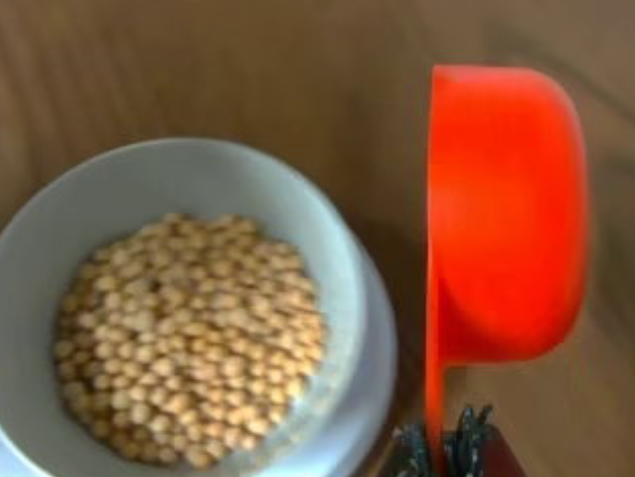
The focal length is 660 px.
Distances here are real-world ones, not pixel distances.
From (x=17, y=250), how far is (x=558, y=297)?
7.46 inches

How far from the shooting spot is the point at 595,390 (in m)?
0.285

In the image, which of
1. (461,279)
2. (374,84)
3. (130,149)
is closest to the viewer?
(461,279)

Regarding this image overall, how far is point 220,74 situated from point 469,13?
14.1 cm

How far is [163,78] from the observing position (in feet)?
1.143

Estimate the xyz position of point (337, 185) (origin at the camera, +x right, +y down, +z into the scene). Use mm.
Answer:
(11, -26, 325)

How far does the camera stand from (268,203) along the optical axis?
25.2 centimetres

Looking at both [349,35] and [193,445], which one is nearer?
[193,445]

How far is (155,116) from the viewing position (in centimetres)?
34.0

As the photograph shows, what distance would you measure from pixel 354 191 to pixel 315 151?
0.095 ft

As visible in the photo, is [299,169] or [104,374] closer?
[104,374]

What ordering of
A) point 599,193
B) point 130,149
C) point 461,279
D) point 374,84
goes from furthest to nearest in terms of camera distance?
point 374,84, point 599,193, point 130,149, point 461,279

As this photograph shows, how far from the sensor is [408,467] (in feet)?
0.281

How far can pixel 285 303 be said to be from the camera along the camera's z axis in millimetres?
251

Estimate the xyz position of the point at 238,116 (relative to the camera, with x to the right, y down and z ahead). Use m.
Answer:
(-0.038, -0.061, 0.340)

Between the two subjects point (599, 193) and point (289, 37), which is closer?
point (599, 193)

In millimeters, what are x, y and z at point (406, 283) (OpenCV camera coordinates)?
(42, 21, 306)

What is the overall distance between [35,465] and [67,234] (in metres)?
0.081

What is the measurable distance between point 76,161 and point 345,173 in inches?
4.97

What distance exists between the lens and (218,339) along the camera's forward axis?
246 mm

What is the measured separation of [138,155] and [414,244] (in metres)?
0.134

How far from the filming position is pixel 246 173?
24.4 centimetres

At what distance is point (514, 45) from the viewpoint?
0.354 meters
